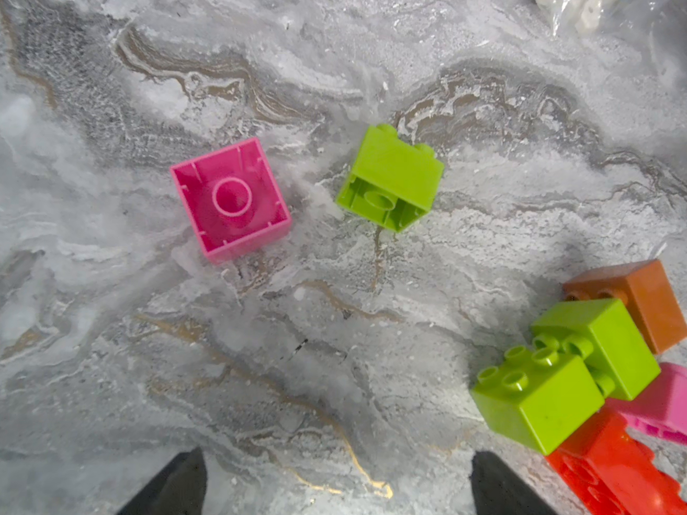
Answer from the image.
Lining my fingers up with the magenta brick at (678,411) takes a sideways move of 133 mm right.
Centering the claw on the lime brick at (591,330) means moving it 96 mm right and 11 mm up.
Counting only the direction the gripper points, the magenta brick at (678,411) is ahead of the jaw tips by 37 mm.
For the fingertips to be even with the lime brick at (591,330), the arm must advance 47 mm.
